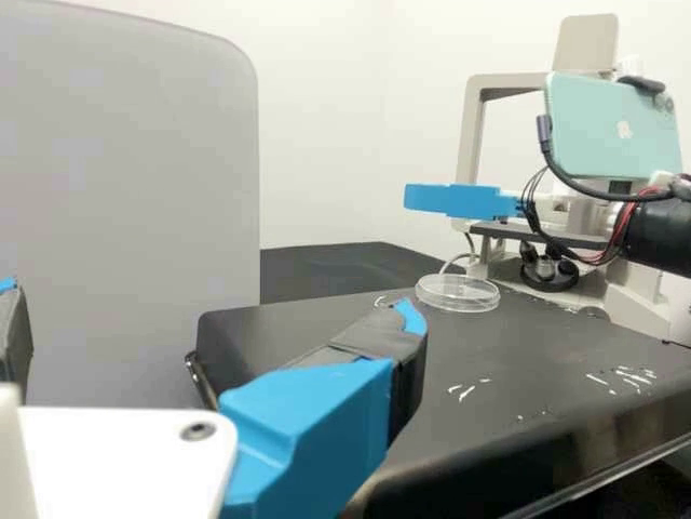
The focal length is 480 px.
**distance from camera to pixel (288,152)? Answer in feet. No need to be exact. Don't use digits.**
four feet

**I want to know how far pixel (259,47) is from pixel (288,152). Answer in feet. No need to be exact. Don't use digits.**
one foot

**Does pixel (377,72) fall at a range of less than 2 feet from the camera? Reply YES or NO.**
NO

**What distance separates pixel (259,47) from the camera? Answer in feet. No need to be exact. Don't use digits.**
four feet

